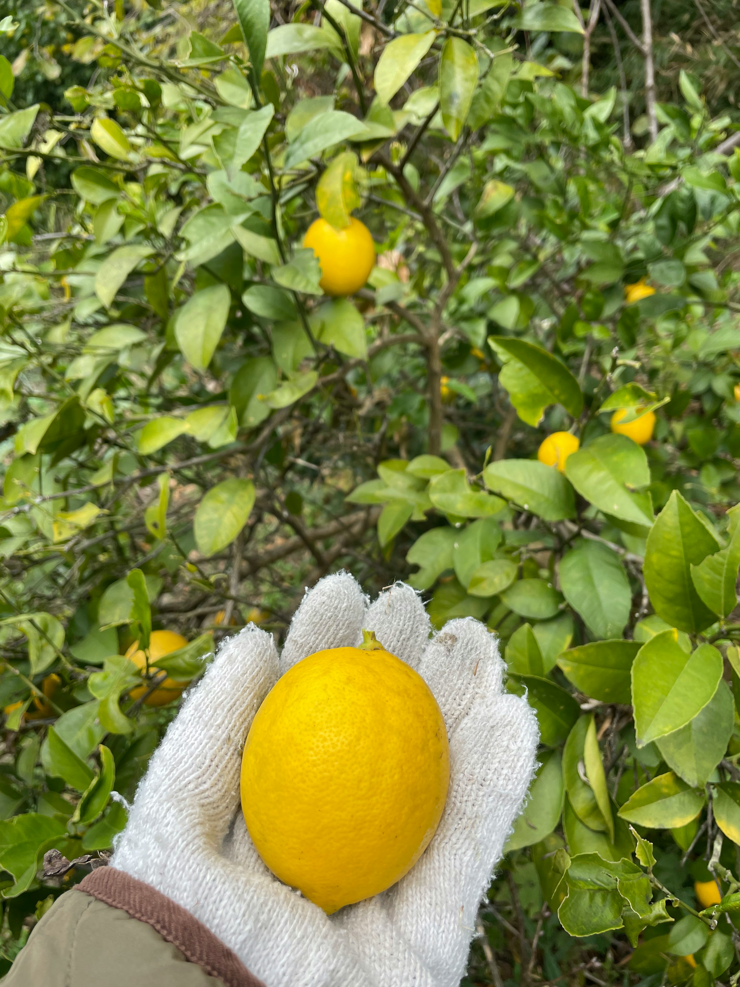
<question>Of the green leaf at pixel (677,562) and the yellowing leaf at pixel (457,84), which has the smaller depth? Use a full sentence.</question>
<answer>From the camera's viewpoint, the closer of the green leaf at pixel (677,562) and the yellowing leaf at pixel (457,84) is the green leaf.</answer>
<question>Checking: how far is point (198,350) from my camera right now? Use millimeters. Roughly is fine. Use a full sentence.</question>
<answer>Point (198,350) appears at a camera distance of 664 mm.</answer>
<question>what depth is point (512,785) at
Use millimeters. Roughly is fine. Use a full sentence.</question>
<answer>From the viewpoint of this photo, point (512,785) is 495 mm away.</answer>
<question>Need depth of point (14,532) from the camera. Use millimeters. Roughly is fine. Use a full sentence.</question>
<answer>Point (14,532) has a depth from the camera of 697 mm.</answer>
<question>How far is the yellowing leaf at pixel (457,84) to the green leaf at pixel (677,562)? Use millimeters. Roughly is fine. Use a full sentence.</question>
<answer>A straight line from the yellowing leaf at pixel (457,84) to the green leaf at pixel (677,562) would be 388 mm long.</answer>
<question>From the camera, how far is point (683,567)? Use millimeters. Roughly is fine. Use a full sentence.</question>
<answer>Point (683,567) lies at roughly 460 mm from the camera.</answer>
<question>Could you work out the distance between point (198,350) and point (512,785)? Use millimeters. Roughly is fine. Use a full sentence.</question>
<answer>The real-world distance between point (198,350) and point (512,785) is approximately 440 mm.</answer>
